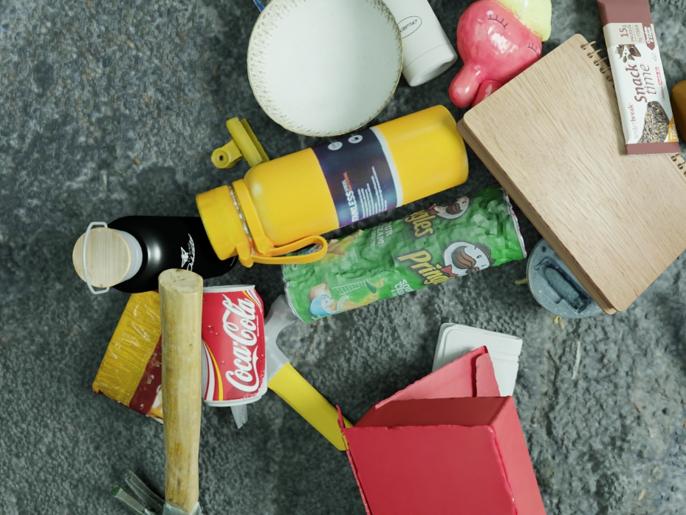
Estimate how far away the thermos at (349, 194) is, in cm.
59.7
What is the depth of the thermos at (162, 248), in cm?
57.1
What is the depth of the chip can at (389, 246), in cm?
63.2
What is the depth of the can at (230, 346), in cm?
62.5
